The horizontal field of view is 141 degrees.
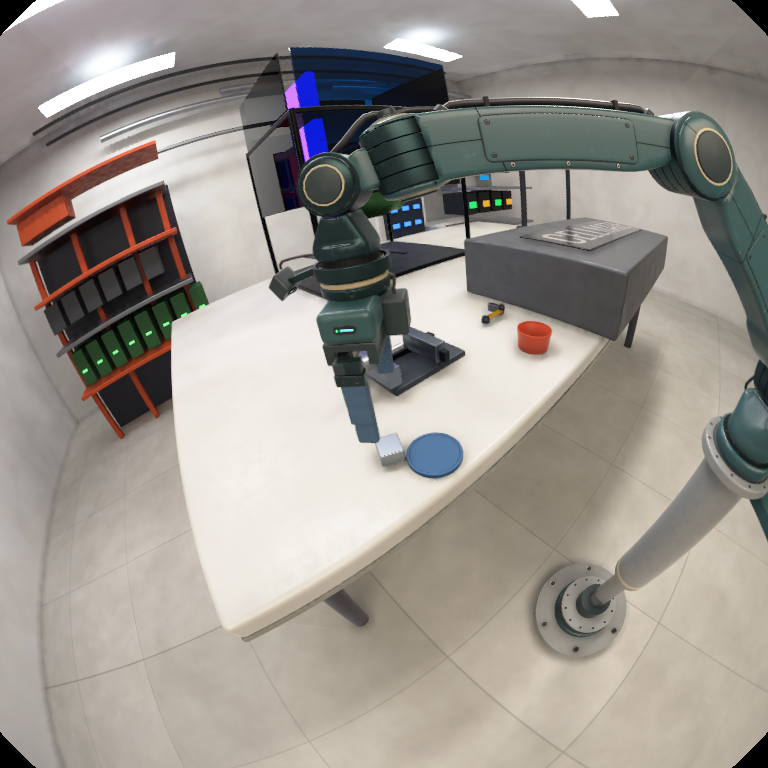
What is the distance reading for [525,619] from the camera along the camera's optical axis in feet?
2.710

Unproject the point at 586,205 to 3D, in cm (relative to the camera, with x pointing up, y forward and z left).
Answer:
(248.6, 321.1, -282.0)

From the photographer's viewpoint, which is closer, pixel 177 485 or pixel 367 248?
pixel 367 248

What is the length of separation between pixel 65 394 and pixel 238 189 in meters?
3.086

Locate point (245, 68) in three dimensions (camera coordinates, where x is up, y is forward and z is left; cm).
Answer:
(353.5, 195.2, 155.2)

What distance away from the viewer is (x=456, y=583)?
3.314 feet

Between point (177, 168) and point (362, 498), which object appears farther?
point (177, 168)

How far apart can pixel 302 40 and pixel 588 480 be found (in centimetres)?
439.9

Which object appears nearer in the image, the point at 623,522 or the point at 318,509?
the point at 318,509

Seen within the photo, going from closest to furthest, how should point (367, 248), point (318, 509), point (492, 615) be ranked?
point (367, 248) → point (318, 509) → point (492, 615)

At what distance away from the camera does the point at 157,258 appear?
1720mm

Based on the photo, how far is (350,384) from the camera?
0.833ft

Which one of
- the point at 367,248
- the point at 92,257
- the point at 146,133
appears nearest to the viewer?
the point at 367,248

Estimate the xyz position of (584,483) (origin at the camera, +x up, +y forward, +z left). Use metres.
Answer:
(-0.478, 1.235, -0.963)

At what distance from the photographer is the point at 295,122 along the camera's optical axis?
0.860 meters

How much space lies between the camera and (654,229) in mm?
2566

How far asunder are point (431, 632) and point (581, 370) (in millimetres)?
1007

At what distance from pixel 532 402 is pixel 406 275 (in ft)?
3.461

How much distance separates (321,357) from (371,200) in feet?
3.298

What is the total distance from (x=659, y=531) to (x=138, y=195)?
2.899 m

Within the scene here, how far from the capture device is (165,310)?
190.6 cm

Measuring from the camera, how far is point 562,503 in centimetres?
118.6

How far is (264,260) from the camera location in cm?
326.5
